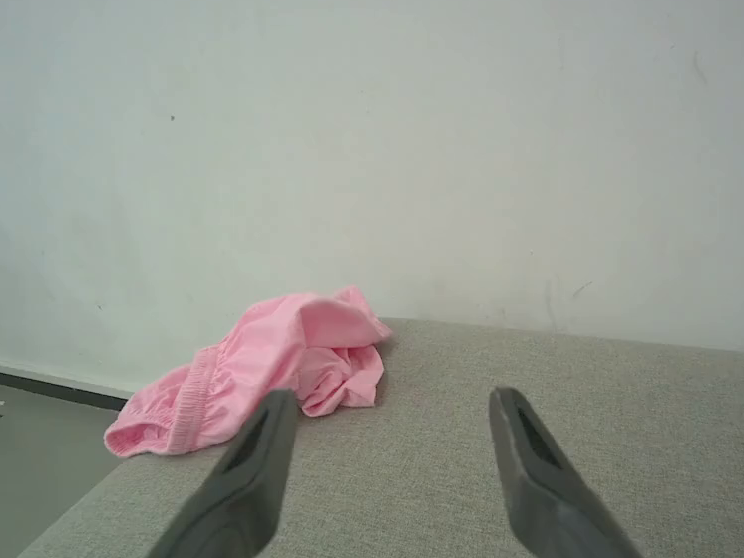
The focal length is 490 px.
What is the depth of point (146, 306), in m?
0.879
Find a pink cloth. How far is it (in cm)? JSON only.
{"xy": [296, 347], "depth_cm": 35.3}
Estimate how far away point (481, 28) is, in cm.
47.8
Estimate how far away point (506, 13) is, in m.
0.464
